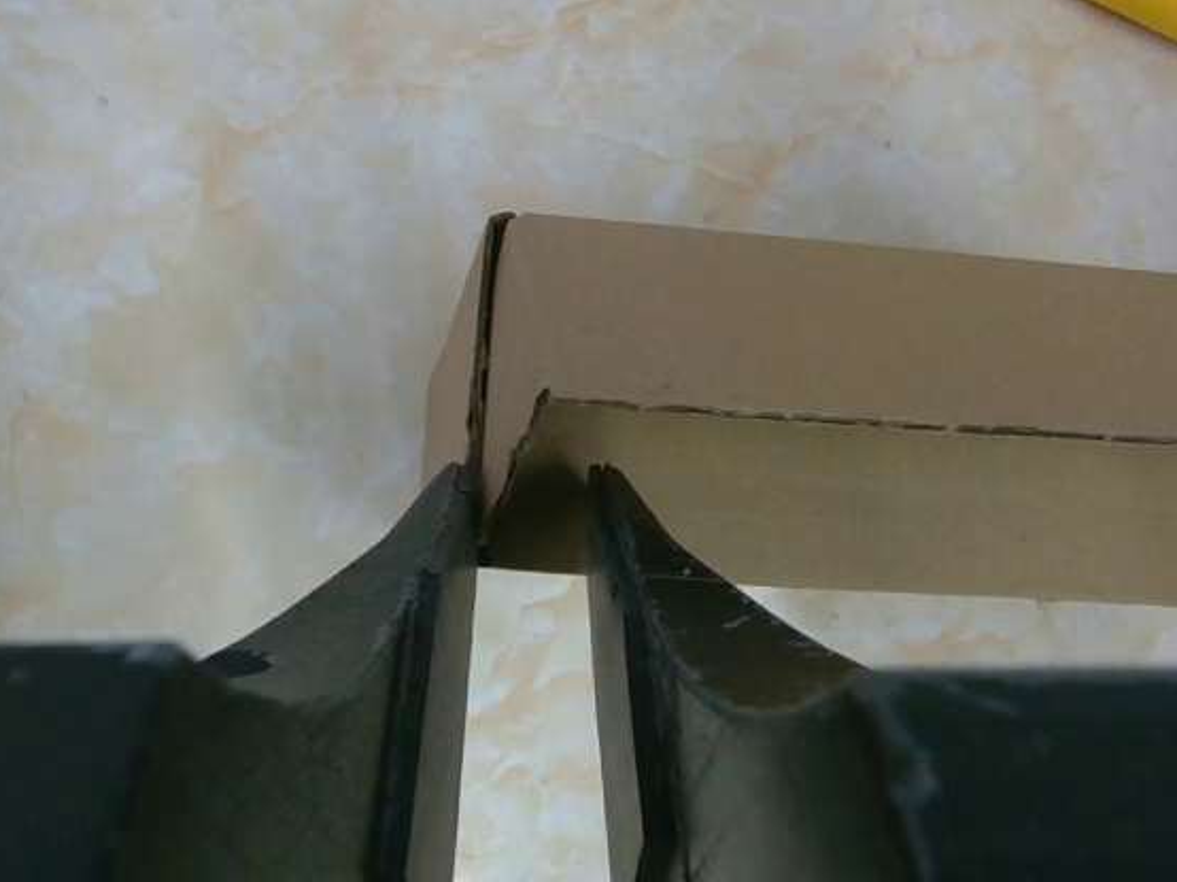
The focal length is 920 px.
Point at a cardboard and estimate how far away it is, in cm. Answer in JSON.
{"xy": [895, 419], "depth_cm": 13.5}
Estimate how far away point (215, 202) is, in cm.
33.3
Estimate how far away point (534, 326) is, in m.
0.141
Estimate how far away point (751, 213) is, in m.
0.366
